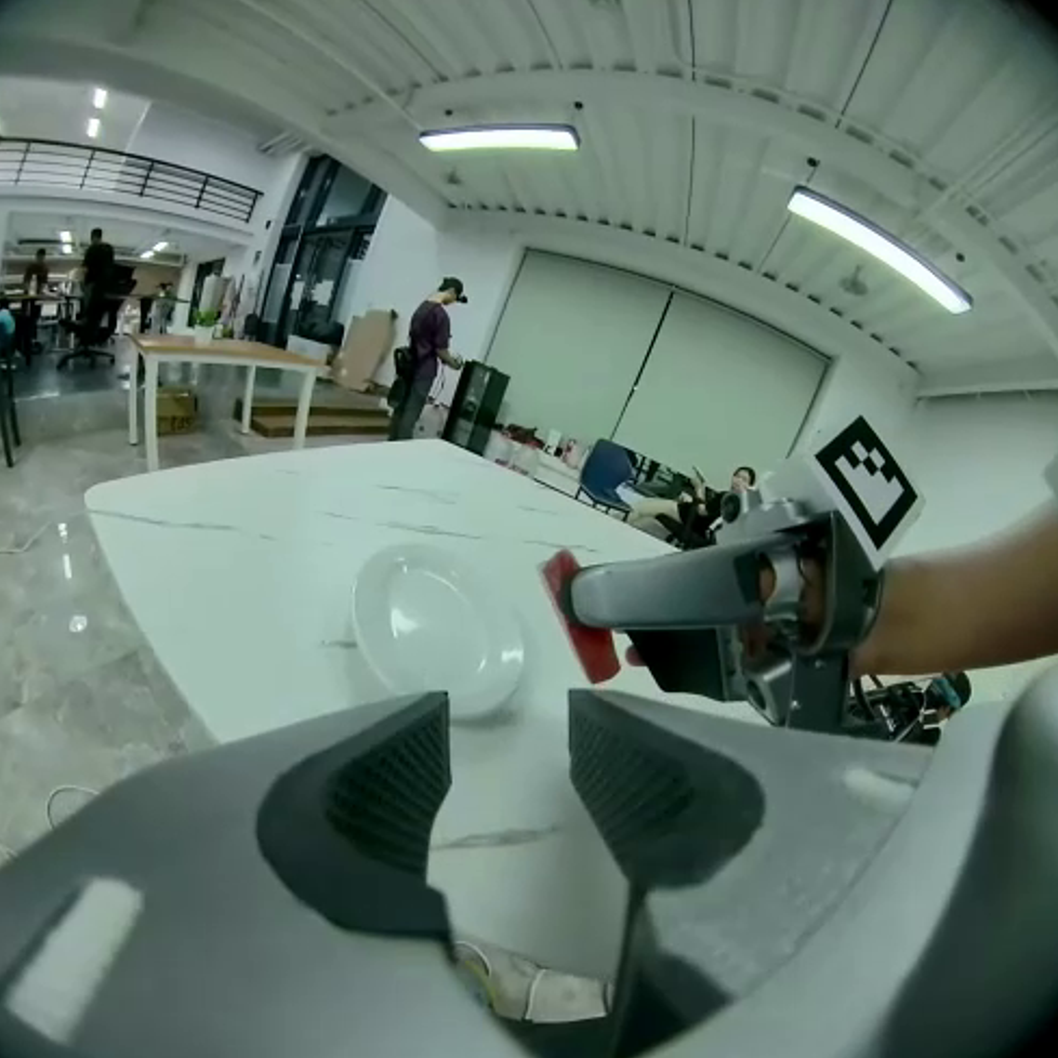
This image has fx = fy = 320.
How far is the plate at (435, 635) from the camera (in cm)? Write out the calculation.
Real size ≈ 13.5 cm
Edges: (353, 596), (526, 664)
Apparent size = √((526 - 353)² + (664 - 596)²) = 186 px
Distance = focal length · real size / apparent size = 320 · 13.5 / 186 = 23.2 cm
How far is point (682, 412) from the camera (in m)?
2.971
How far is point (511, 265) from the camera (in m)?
3.095
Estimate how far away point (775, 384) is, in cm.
250.4
